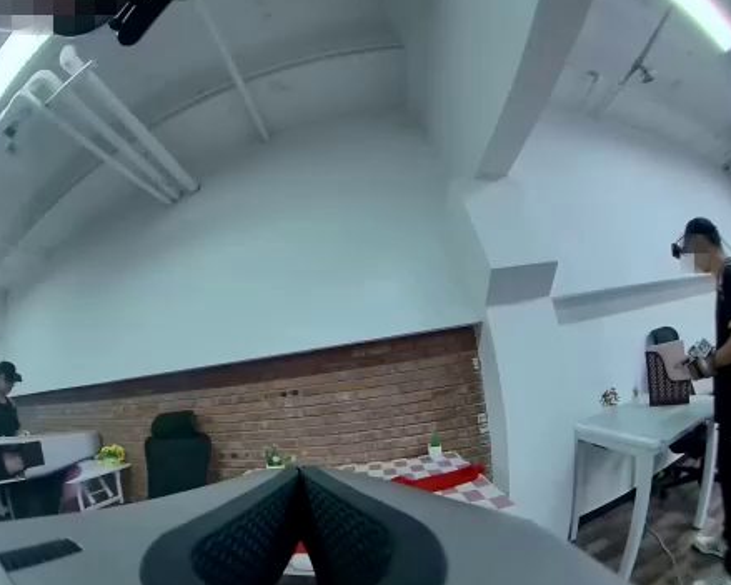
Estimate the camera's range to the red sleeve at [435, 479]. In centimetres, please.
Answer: 88.0 cm
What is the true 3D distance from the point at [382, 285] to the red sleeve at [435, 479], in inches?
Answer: 37.7 in
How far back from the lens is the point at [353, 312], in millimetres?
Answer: 1323 mm
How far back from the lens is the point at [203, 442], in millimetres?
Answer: 1098 mm
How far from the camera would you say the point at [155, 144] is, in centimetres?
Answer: 116.4 cm
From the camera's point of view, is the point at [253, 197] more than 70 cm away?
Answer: yep
